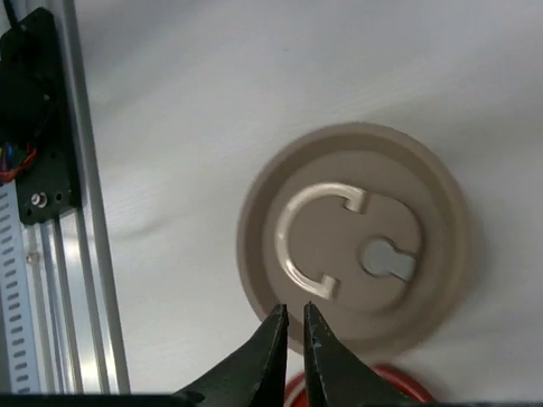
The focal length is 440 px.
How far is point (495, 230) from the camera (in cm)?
23.6
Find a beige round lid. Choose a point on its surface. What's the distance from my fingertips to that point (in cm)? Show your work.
Where the fingertips would meet: at (293, 313), depth: about 14.9 cm
Beige round lid: at (355, 227), depth: about 20.4 cm
Forward = object depth - fingertip depth = 20.4 - 14.9 = 5.5 cm
Right of the fingertips: about 2.7 cm
Down from the fingertips: about -3.3 cm
Total distance = sqrt(forward^2 + right^2 + down^2) = sqrt(5.5^2 + 2.7^2 + (-3.3)^2) = 7.0 cm
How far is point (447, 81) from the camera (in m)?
0.252
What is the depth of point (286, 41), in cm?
30.1
